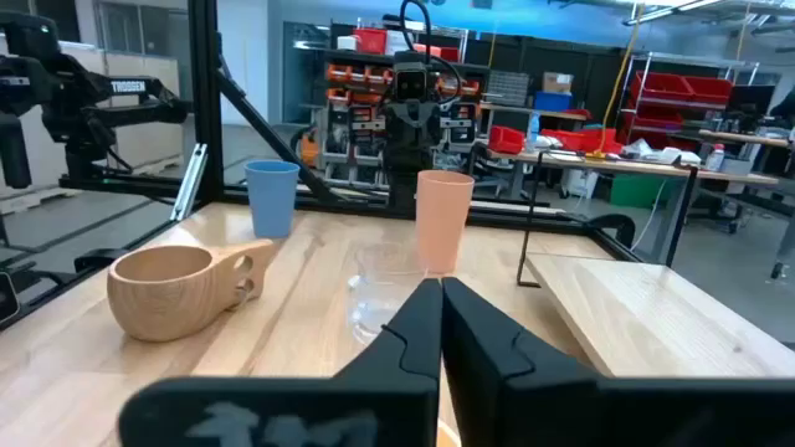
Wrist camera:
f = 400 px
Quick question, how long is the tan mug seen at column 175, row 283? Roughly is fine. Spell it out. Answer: One hundred thirty-nine millimetres
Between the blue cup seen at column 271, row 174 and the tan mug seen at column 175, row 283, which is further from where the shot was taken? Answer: The blue cup
